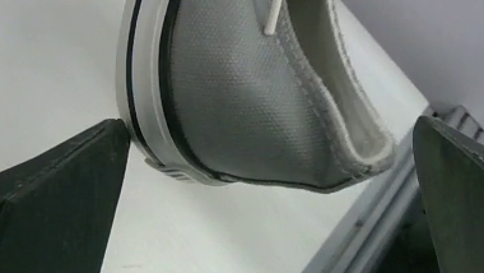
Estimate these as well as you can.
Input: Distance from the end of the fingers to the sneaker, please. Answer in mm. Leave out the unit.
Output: 32
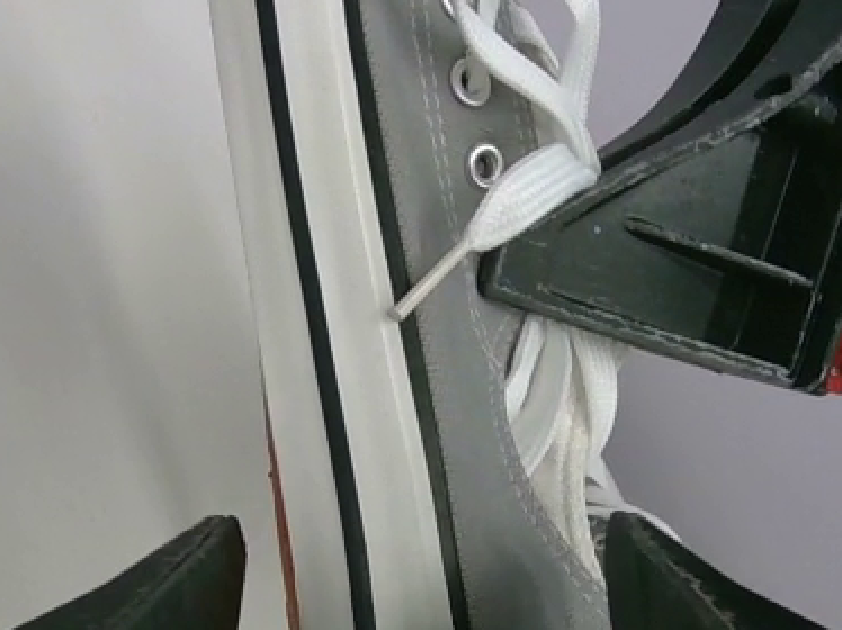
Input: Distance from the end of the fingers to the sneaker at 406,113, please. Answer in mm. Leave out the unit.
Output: 73
